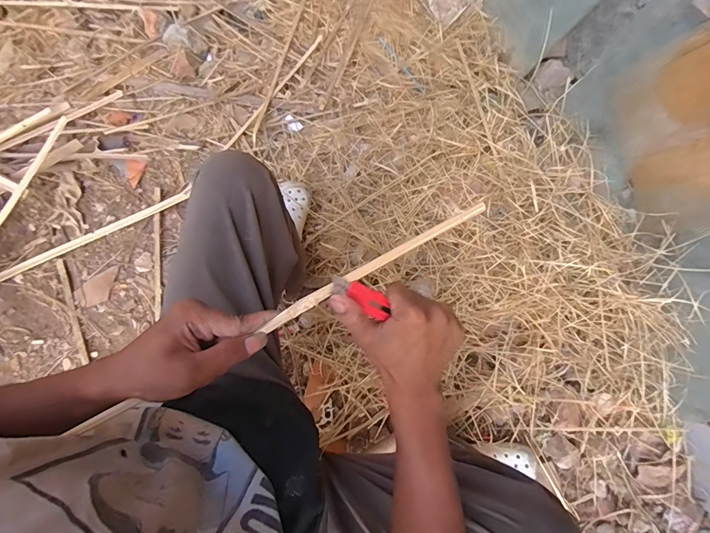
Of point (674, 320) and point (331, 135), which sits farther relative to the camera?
point (331, 135)

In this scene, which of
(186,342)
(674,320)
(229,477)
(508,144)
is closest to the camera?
(186,342)

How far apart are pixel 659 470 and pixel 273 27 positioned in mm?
1419

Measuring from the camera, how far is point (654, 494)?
0.806m

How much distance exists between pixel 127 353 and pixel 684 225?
1.053 metres

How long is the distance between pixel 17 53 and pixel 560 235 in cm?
145.7

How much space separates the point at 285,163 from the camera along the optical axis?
3.324 feet

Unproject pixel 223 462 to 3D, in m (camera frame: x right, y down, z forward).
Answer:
(-0.145, 0.215, 0.424)

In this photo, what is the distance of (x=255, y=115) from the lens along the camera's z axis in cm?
101.6

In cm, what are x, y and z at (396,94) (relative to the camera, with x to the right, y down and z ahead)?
(11.0, -45.9, 103.2)

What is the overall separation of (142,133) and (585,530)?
4.425ft

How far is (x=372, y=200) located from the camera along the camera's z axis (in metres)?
0.959

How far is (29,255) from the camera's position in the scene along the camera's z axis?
36.87 inches

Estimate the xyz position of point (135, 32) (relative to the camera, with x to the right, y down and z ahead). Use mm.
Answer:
(-595, -632, 1046)

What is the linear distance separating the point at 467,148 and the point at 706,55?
1.511ft

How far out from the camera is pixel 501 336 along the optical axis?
81.7 cm

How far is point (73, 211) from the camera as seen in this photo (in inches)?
38.36

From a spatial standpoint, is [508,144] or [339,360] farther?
[508,144]

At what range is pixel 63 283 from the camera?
91.9 cm

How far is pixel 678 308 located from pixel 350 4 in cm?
111.1

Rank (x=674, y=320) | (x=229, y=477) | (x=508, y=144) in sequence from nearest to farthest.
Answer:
1. (x=229, y=477)
2. (x=674, y=320)
3. (x=508, y=144)

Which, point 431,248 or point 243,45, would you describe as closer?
point 431,248

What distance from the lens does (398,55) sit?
1.051m
